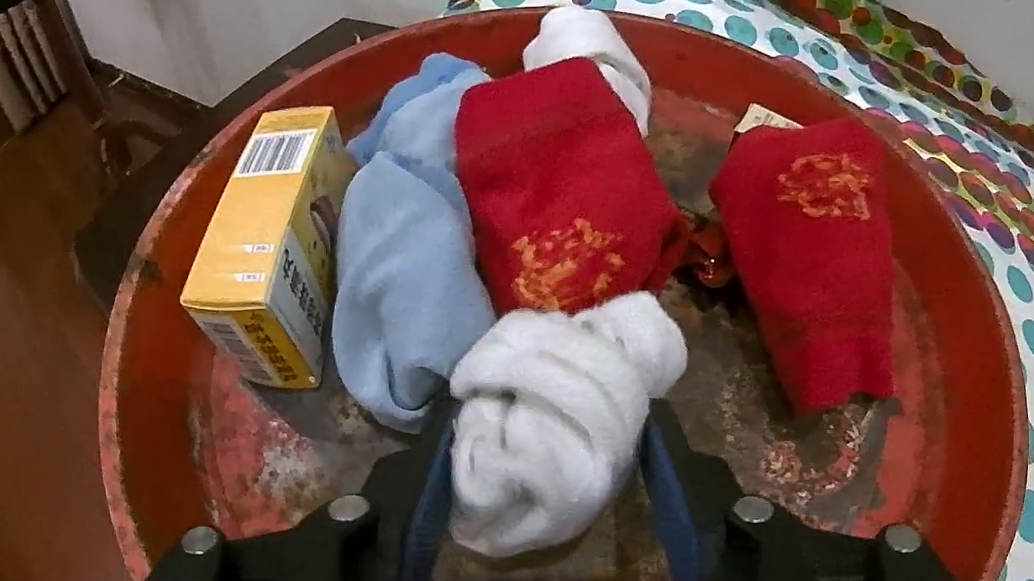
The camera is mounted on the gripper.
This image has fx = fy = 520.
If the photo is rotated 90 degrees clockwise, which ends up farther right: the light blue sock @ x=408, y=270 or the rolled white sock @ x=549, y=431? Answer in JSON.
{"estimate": "the light blue sock"}
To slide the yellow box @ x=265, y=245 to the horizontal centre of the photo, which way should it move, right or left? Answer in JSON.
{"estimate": "right"}
